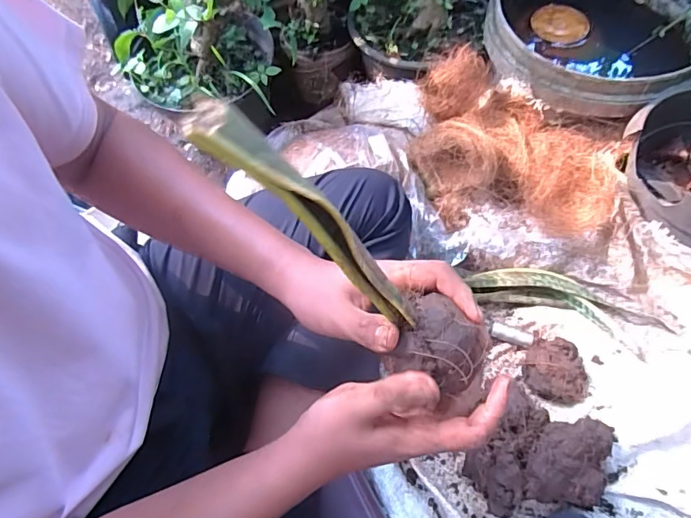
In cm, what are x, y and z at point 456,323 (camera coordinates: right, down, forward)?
(6.8, 4.0, 29.8)

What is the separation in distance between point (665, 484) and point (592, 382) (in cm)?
12.6

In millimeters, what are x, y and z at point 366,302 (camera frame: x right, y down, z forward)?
(14, 30, 335)

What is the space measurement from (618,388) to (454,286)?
40.7cm

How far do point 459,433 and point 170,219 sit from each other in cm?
27.0

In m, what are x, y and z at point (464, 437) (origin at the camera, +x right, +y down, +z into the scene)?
(0.073, 0.110, 0.296)

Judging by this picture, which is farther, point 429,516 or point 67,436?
point 429,516

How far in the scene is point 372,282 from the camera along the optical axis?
10.53 inches

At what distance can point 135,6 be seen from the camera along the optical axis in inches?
28.11

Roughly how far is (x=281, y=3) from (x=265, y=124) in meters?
0.198

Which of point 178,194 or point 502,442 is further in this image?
point 502,442

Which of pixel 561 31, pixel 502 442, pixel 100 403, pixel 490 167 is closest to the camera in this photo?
pixel 100 403

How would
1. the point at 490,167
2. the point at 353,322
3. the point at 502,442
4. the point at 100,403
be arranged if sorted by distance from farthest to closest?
1. the point at 490,167
2. the point at 502,442
3. the point at 100,403
4. the point at 353,322

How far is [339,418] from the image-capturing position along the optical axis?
0.303m

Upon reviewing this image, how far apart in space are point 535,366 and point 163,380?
1.422ft

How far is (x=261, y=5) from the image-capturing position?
0.646 metres

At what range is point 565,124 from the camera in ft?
2.210

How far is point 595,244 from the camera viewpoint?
63.1cm

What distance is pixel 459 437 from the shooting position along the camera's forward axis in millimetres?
298

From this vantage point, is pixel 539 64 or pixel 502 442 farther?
pixel 539 64

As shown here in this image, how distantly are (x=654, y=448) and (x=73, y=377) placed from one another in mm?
603

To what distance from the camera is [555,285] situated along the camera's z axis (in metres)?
0.637

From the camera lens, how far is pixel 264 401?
1.702ft
